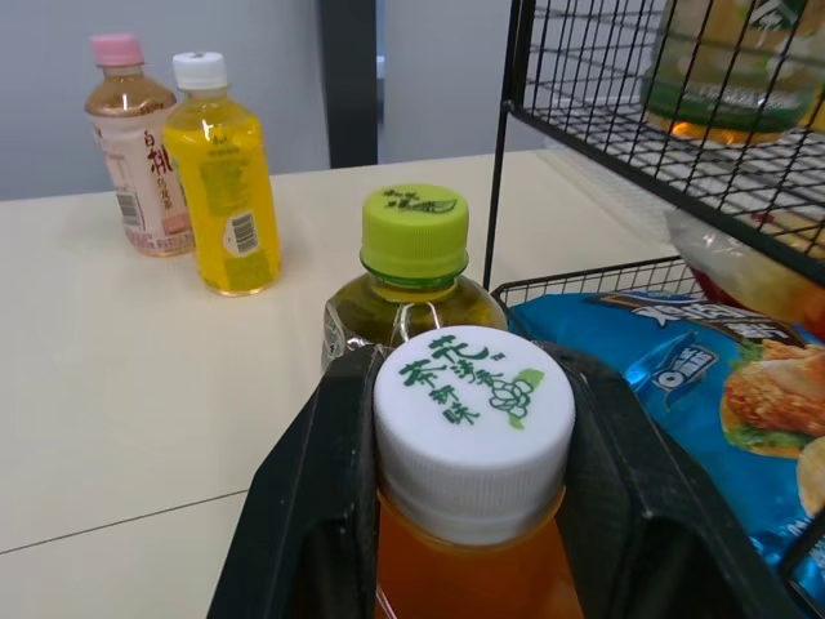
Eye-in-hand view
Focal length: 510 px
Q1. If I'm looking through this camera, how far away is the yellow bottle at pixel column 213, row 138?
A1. It's about 11.9 inches away.

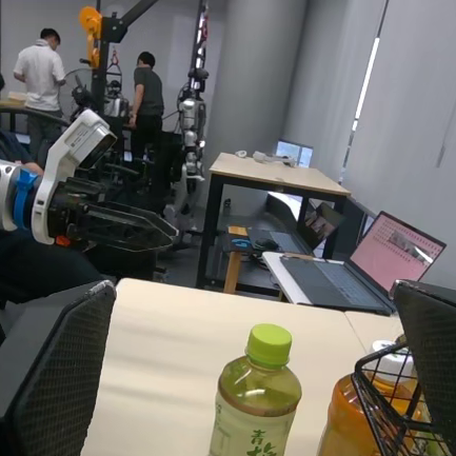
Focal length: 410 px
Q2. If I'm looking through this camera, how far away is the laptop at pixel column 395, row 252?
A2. It's about 45.4 inches away.

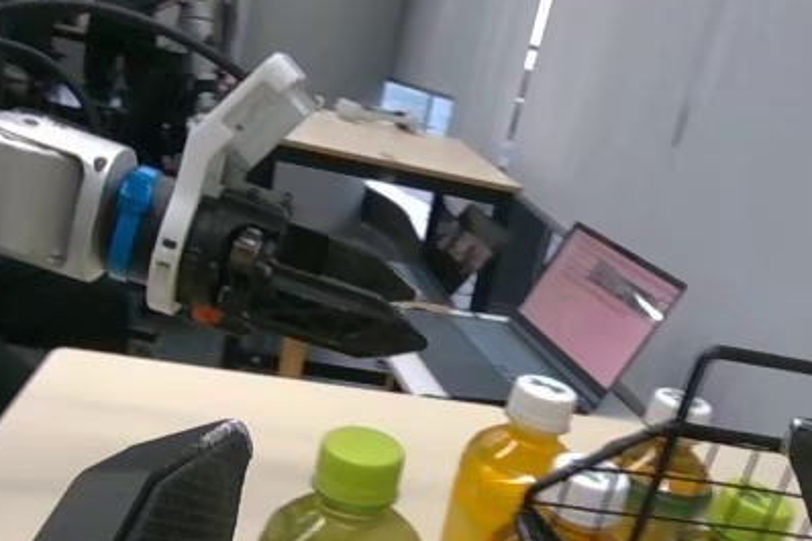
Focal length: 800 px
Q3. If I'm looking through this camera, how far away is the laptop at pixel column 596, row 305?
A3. It's about 46.9 inches away.

